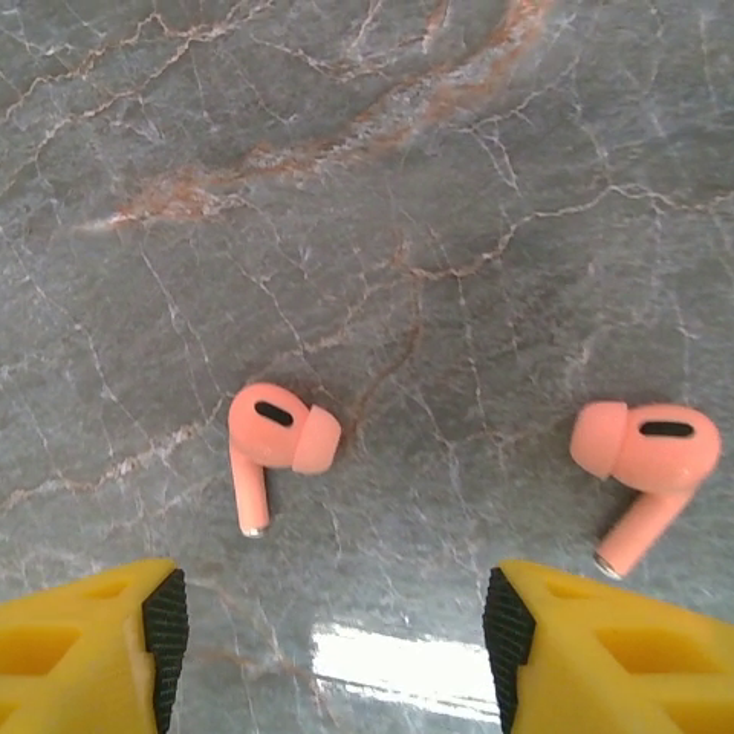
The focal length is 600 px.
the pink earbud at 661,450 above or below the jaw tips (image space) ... above
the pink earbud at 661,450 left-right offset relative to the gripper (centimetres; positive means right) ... +5
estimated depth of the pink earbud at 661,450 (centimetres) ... 9
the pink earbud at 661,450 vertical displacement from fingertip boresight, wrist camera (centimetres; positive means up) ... +2
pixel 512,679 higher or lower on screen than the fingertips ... lower
